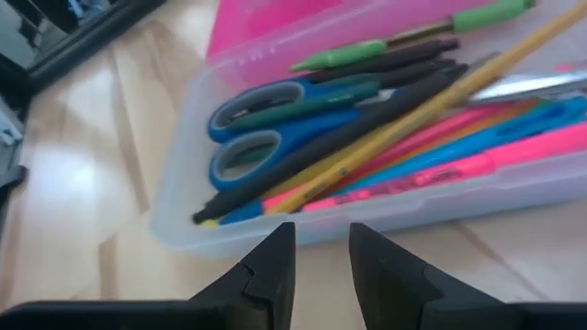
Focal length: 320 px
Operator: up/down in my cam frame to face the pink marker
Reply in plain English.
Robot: Move the hand up.
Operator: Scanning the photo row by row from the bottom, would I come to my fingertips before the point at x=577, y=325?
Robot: No.
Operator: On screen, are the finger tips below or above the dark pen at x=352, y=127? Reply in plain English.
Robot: In the image, the finger tips are below the dark pen at x=352, y=127.
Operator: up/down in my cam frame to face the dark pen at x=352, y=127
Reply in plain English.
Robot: Move the hand up.
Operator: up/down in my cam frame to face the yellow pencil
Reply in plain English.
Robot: Move the hand up.
